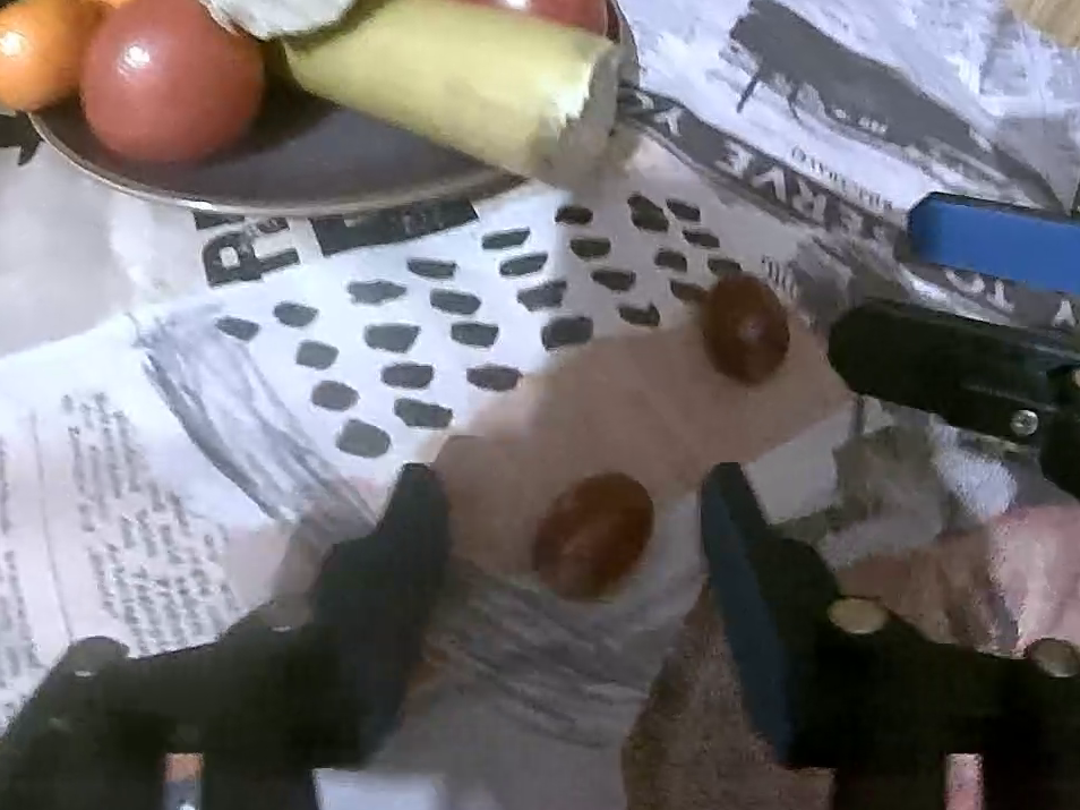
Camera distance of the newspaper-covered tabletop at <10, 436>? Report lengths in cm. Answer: Approx. 11 cm.
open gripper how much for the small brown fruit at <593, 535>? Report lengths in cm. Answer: Approx. 2 cm.
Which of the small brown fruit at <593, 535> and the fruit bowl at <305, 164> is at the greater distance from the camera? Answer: The fruit bowl.
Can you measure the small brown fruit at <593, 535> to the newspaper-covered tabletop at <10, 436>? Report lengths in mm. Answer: Approx. 123 mm.
